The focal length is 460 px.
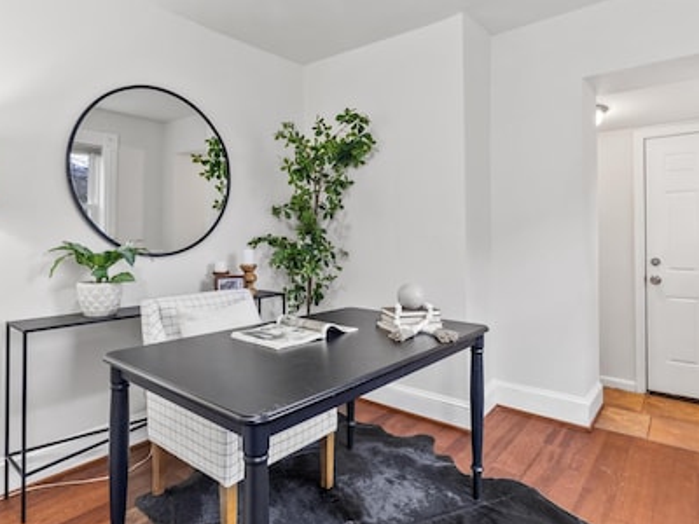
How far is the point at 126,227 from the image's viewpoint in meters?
2.43

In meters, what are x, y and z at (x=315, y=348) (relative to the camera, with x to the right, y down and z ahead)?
(-0.12, 0.30, 1.65)

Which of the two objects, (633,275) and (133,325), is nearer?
(133,325)

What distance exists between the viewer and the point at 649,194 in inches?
143

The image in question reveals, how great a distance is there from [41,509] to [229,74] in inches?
96.8

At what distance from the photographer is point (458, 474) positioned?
7.31 feet

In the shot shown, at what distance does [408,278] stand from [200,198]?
4.51 ft

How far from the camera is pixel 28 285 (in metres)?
2.08

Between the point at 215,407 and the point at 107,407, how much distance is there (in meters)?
1.62

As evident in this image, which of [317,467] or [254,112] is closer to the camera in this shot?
[317,467]

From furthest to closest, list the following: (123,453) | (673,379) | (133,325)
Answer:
(673,379)
(133,325)
(123,453)

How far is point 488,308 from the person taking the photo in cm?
301

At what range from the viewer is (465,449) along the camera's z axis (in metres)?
2.50

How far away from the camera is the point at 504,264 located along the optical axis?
2986mm

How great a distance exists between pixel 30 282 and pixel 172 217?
77cm

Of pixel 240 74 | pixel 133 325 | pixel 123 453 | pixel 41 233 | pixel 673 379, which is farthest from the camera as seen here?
pixel 673 379

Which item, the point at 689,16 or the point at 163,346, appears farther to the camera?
the point at 689,16

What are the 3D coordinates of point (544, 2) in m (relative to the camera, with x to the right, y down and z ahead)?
(1.10, -1.47, 2.54)

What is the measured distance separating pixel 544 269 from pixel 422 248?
75 cm

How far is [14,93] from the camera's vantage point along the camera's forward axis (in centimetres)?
199

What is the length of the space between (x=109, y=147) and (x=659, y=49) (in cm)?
291

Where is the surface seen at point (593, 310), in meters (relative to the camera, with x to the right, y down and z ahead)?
(1.47, 0.28, 2.85)

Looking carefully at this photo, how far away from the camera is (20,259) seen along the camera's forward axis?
2.05 m
